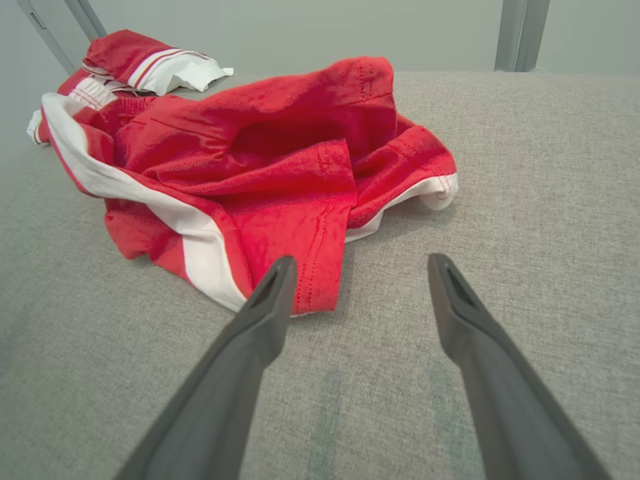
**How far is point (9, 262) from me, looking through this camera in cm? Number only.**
26.1

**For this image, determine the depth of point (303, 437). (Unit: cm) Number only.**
13.4

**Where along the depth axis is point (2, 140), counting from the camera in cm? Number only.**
67.9

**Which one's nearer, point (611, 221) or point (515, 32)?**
point (611, 221)

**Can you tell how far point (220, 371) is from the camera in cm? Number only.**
7.1

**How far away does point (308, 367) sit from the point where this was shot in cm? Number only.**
15.0

